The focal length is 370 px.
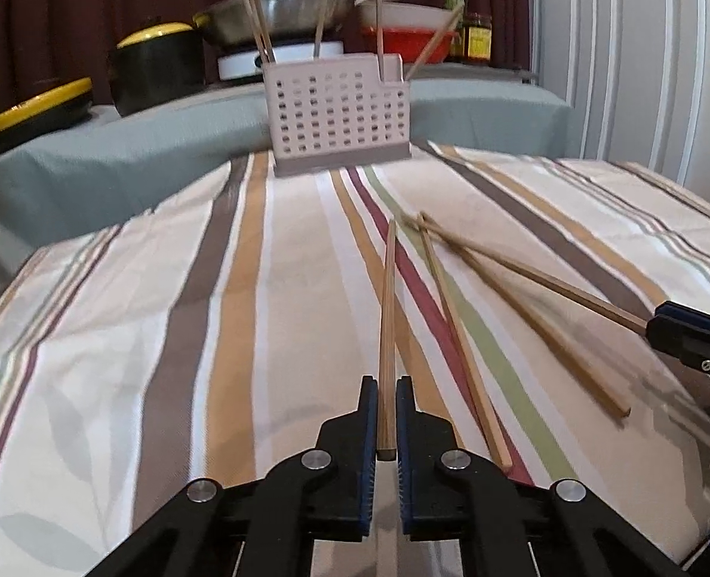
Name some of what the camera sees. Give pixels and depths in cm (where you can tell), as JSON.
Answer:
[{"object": "chopstick", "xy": [387, 318]}, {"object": "striped tablecloth", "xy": [148, 330], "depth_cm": 22.0}, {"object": "perforated holder", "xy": [338, 114], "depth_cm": 41.7}]

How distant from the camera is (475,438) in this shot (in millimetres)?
144

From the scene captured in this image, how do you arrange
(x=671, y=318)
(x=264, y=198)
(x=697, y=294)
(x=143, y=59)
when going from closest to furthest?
(x=671, y=318), (x=697, y=294), (x=264, y=198), (x=143, y=59)

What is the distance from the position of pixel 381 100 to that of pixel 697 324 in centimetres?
41.7

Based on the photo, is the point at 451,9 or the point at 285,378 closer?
the point at 285,378

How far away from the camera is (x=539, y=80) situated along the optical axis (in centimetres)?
92.0

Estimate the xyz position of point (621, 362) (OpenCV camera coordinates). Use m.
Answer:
(0.150, 0.042, 0.165)

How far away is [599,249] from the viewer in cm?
26.4

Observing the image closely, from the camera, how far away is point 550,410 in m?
0.150

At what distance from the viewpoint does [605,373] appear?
0.161m

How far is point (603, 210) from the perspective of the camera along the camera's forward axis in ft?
1.085

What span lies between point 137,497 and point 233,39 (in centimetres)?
67.4

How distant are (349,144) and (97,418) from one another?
1.325 ft

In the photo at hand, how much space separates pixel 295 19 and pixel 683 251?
0.651 metres

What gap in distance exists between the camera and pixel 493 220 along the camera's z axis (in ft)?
1.035

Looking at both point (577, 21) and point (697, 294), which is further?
point (577, 21)

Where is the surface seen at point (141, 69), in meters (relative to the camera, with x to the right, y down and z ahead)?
(-0.414, -0.411, 0.518)

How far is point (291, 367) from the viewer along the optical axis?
0.619 feet
